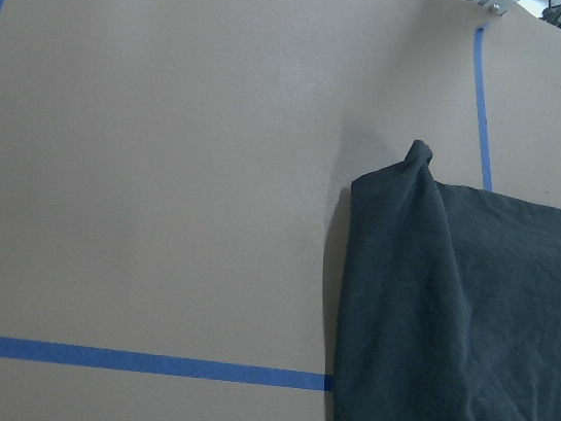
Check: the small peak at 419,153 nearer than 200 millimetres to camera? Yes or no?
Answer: No.
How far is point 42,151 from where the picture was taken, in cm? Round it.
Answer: 28
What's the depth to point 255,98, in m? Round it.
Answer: 0.35
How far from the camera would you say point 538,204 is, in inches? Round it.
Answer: 17
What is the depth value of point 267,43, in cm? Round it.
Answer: 37
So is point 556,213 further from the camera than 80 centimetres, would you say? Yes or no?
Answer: No.
